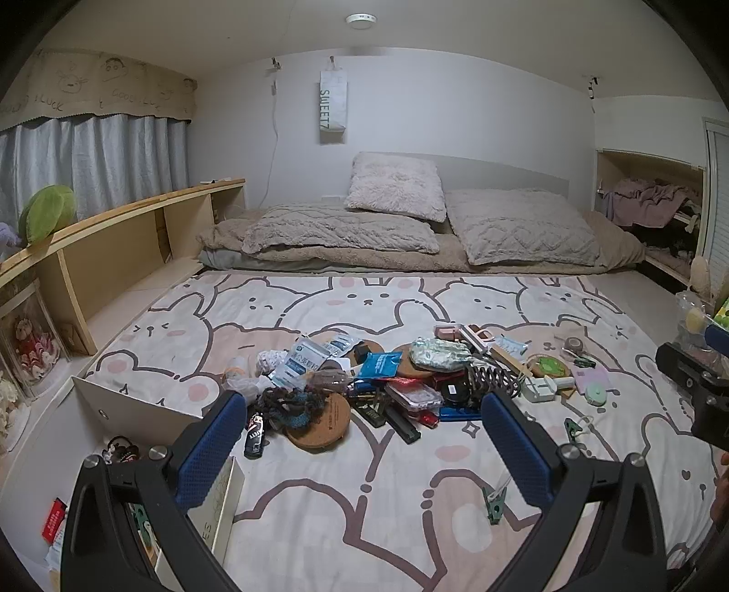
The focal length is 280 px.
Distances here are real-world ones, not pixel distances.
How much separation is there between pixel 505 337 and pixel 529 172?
3.597 feet

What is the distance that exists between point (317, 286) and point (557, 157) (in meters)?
1.421

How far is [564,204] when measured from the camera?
38.39 inches

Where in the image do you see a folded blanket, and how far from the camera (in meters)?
(410, 237), 0.920 meters

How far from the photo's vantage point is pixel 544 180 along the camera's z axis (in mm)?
1125

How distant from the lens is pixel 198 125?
101.8cm

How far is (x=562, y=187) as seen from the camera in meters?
1.133

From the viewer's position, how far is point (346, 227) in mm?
920

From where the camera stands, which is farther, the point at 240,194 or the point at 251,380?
the point at 240,194

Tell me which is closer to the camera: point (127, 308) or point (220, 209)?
point (127, 308)

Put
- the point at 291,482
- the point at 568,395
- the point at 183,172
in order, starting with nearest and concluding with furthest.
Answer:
1. the point at 291,482
2. the point at 568,395
3. the point at 183,172

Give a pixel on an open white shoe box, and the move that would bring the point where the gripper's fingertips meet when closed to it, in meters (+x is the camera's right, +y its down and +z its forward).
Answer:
[137,410], offset (-0.260, 0.078, 0.102)

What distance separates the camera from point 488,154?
1.100 m

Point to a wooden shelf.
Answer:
(114, 237)

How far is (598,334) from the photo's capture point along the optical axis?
0.531 m

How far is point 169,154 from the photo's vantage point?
933 mm

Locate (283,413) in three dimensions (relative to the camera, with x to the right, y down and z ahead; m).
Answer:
(-0.107, 0.138, 0.355)

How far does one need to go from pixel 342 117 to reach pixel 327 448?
1187 mm

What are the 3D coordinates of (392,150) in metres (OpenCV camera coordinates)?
(0.138, -0.739, 1.119)

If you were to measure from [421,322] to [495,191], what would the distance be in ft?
2.756
